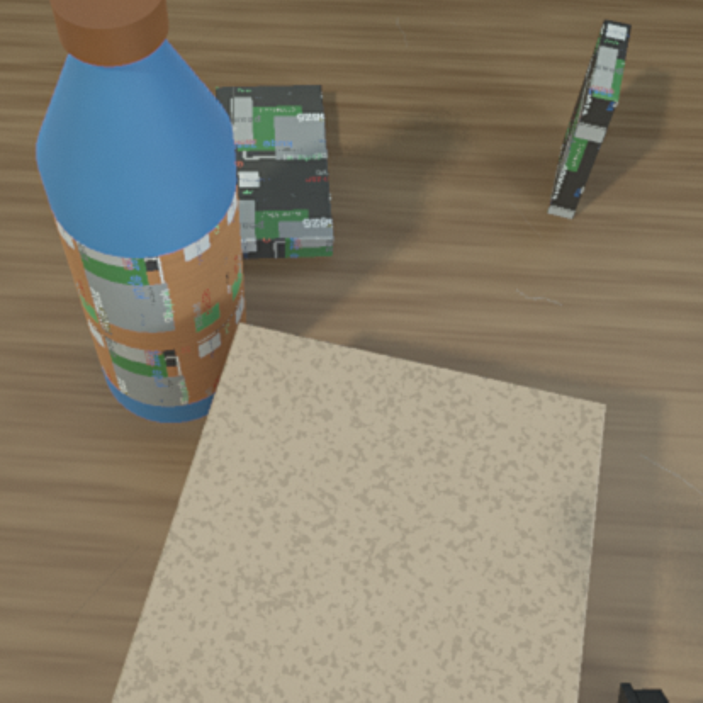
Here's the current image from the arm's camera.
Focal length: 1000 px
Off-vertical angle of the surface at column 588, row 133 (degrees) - 0°
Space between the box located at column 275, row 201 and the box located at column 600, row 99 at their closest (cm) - 10.2 cm
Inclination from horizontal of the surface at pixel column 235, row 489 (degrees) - 0°
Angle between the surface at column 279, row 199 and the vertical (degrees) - 90°
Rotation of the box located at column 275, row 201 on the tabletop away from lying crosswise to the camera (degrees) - 86°
